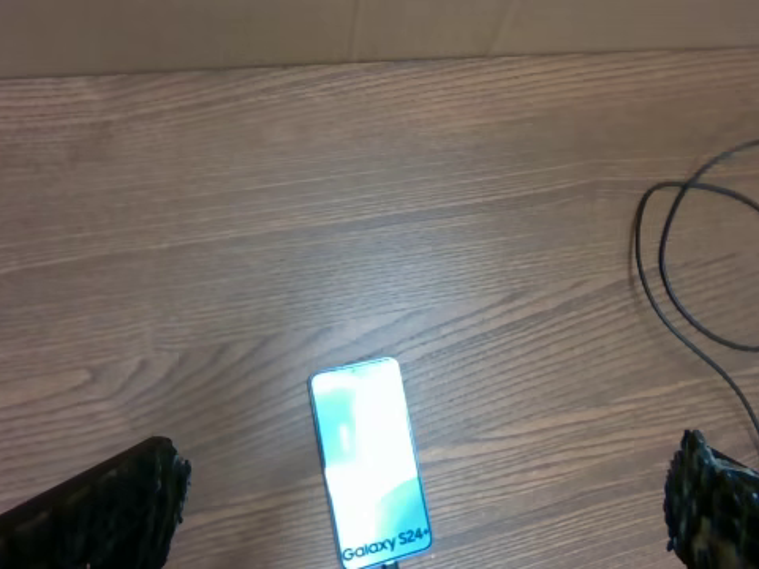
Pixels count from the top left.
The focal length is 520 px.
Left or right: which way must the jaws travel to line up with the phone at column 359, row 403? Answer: Left
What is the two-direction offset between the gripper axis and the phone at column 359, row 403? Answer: 2.4in to the left, 8.1in down
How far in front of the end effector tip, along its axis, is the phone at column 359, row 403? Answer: Around 10.7in
